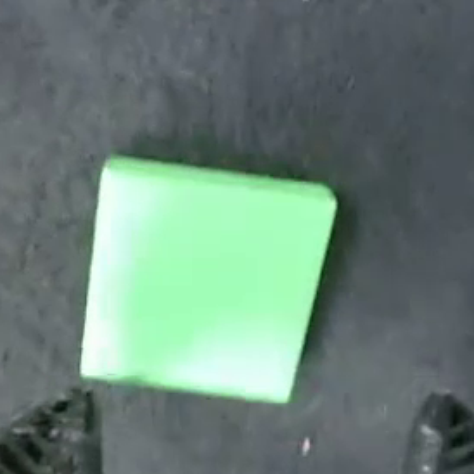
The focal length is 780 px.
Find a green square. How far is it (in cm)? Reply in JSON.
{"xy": [206, 263], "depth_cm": 11.9}
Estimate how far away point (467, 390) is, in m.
0.14
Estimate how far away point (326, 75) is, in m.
0.12
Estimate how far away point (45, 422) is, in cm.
11.8
